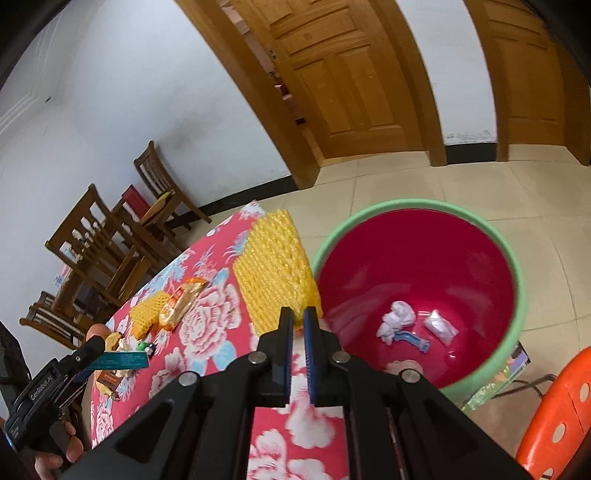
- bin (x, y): [417, 292]
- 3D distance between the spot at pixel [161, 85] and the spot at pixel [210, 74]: 44.3 centimetres
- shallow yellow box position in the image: Not in frame
